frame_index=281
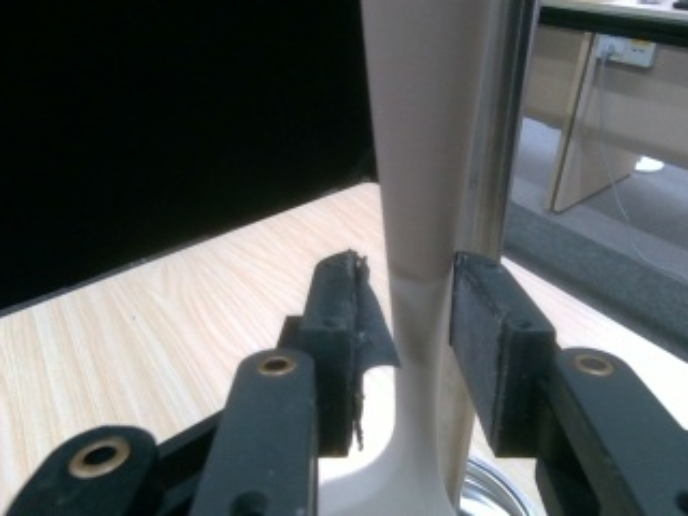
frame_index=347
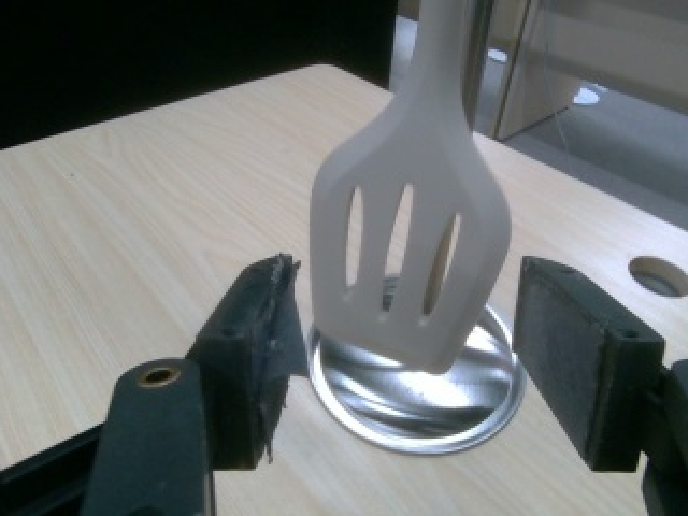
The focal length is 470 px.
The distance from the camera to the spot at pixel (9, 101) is 24 inches.
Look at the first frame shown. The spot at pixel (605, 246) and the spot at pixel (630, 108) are 21 inches apart.
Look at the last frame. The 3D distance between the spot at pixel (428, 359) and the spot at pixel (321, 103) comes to 19 inches.
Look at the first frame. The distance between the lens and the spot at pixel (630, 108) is 62 inches.
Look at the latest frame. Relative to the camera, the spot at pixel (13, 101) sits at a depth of 24 inches.
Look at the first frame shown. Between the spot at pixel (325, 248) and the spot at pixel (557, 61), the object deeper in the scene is the spot at pixel (557, 61).
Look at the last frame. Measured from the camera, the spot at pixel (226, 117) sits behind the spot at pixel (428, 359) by 15 inches.
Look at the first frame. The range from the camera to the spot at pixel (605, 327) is 19 inches.
